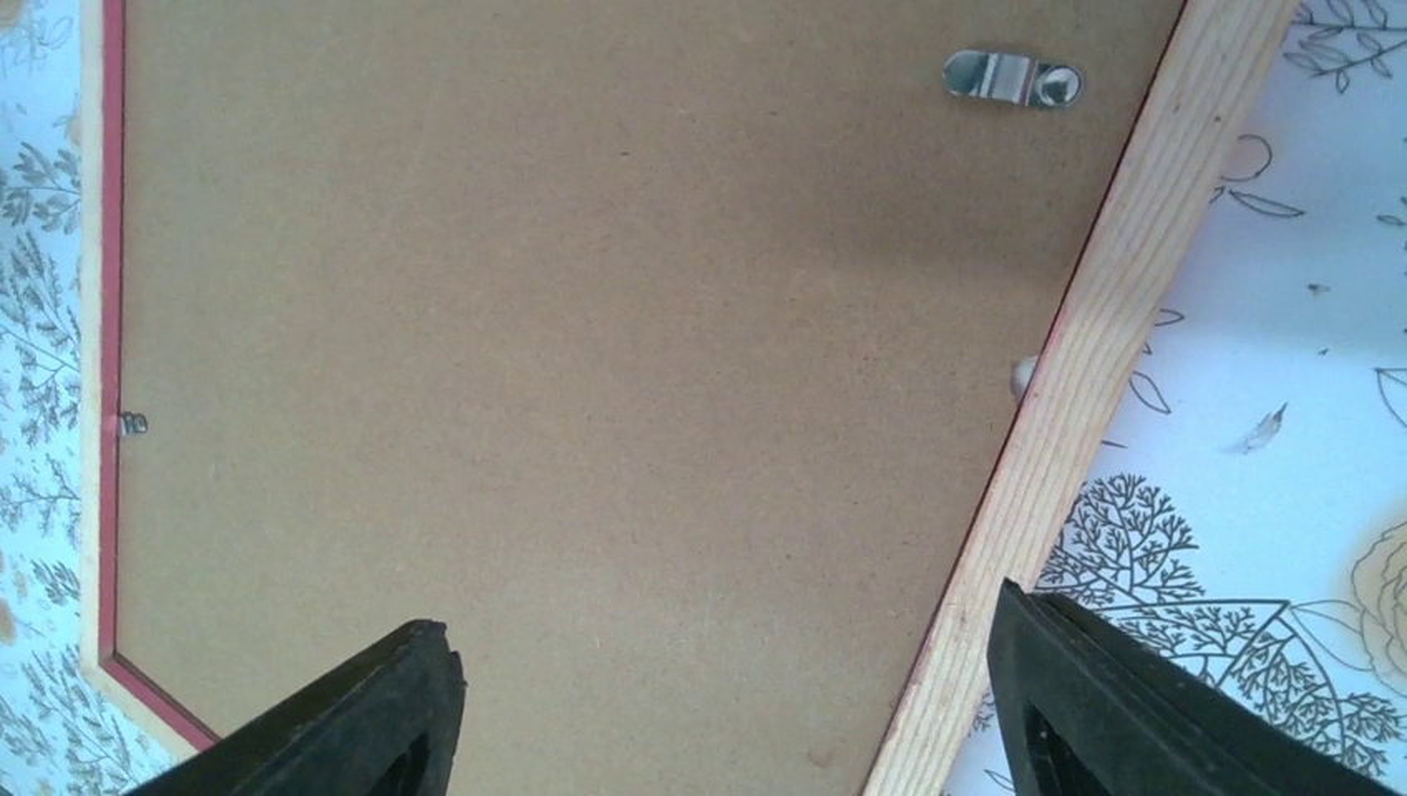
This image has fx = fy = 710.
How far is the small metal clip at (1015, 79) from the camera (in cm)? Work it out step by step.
Real span ≈ 2.5 cm
Endpoints: (944, 68), (1080, 90)
Span in the image = √((1080 − 944)² + (90 − 68)²) = 138 px
Depth = focal length × real span / span in the image = 710 × 2.5 / 138 = 12.9 cm
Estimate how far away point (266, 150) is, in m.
0.217
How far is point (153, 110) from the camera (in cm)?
24.0
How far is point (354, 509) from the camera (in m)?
0.226
